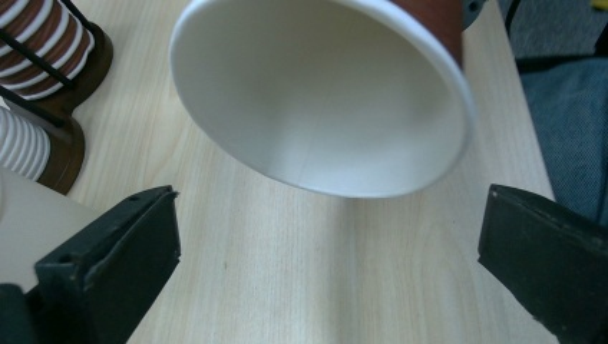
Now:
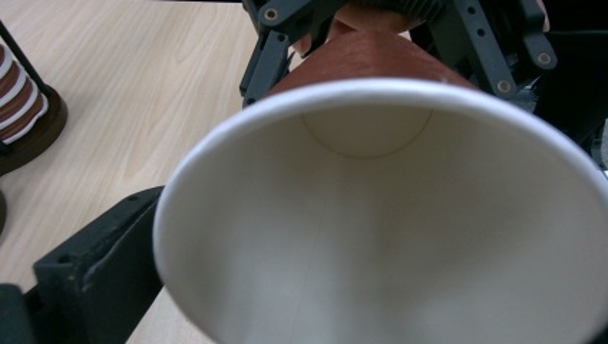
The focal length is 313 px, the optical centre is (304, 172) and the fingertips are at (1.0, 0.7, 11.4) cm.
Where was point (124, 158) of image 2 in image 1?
[166, 79]
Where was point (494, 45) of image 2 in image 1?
out of view
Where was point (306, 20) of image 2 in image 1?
out of view
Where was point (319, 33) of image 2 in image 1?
out of view
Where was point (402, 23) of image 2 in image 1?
out of view
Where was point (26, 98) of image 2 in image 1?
[73, 33]
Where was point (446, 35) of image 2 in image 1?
out of view
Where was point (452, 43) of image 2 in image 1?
out of view
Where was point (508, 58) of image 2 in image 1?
out of view
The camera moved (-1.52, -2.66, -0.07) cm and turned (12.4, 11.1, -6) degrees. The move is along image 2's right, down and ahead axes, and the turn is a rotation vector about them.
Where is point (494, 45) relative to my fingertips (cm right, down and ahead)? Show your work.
Match in image 1: out of view, so can't triangulate
Depth ≈ 11.9 cm
Right of the camera = (x − centre x) × depth ÷ focal length = (494 − 304) × 11.9 ÷ 313 = 7.2 cm
Down from the camera = (y − centre y) × depth ÷ focal length = (45 − 172) × 11.9 ÷ 313 = -4.8 cm
Offset = (right, down, depth) − fingertips = (7.2, -4.8, 11.9) − (1.0, 0.7, 11.4) = (6.2, -5.5, 0.5) cm
Between the fingers? no
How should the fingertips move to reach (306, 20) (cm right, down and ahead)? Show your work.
Match in image 1: out of view, so can't triangulate
Depth ≈ 12.5 cm
Right of the camera = (x − centre x) × depth ÷ focal length = (306 − 304) × 12.5 ÷ 313 = 0.1 cm
Down from the camera = (y − centre y) × depth ÷ focal length = (20 − 172) × 12.5 ÷ 313 = -6.1 cm
Offset = (right, down, depth) − fingertips = (0.1, -6.1, 12.5) − (1.0, 0.7, 11.4) = (-0.9, -6.8, 1.1) cm
Between the fingers? no
